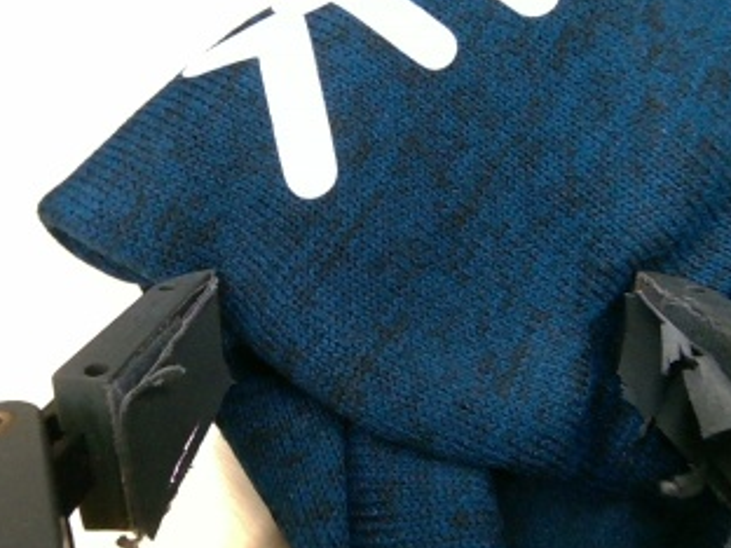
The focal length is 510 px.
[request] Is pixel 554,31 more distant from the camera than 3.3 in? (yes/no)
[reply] Yes
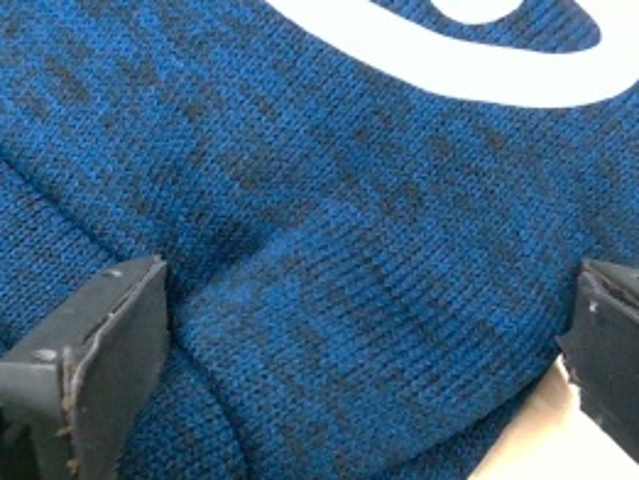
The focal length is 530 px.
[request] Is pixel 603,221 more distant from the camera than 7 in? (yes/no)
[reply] No
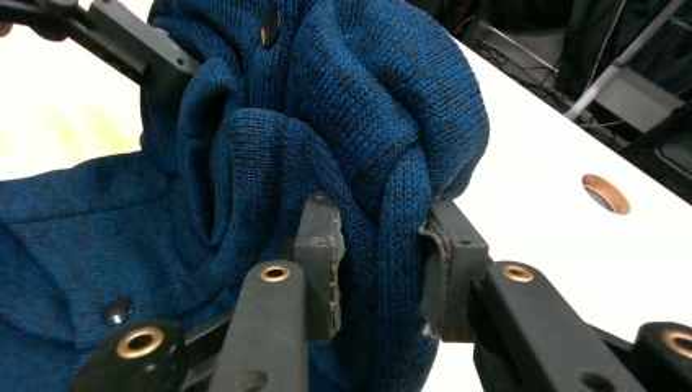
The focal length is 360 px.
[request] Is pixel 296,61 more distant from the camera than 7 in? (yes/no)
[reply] No
